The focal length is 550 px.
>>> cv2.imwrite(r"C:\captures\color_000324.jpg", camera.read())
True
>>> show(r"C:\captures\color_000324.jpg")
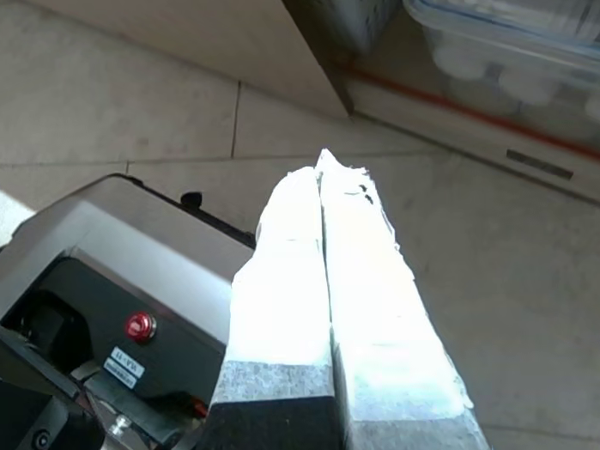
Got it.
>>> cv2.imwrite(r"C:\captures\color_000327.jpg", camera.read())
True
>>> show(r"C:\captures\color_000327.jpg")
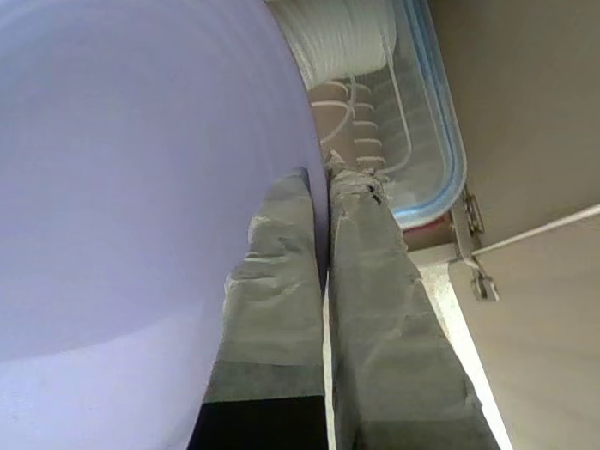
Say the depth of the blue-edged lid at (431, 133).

Around 39.7cm.

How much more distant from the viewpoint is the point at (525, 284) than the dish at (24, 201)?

Around 20.2cm.

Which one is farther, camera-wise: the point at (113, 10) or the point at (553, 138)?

The point at (553, 138).

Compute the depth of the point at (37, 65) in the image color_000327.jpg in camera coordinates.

Around 18.8cm.

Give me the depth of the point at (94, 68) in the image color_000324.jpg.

Around 96.1cm.

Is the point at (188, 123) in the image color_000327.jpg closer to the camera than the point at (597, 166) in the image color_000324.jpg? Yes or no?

Yes.

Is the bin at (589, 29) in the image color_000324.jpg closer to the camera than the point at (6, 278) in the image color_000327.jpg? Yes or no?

No.

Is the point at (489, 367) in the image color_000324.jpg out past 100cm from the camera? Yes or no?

No.

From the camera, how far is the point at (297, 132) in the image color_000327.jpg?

Around 13.9cm.

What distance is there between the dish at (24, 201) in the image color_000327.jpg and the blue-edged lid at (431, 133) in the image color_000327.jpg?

Around 28.5cm.

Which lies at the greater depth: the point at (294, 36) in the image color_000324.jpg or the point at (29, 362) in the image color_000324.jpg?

The point at (294, 36) in the image color_000324.jpg.

